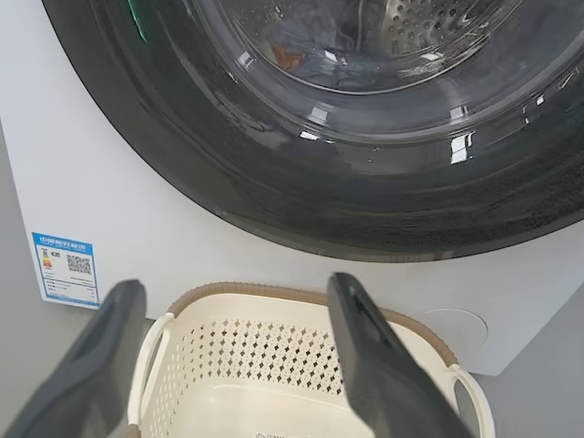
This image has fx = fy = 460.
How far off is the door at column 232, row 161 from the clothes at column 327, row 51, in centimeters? 11.4 cm
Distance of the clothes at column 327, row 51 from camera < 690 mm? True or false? True
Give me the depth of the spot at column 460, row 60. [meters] 0.356 m
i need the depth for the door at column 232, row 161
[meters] 0.355 m
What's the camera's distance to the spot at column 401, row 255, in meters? 0.400 m
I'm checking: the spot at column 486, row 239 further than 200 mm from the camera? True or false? True
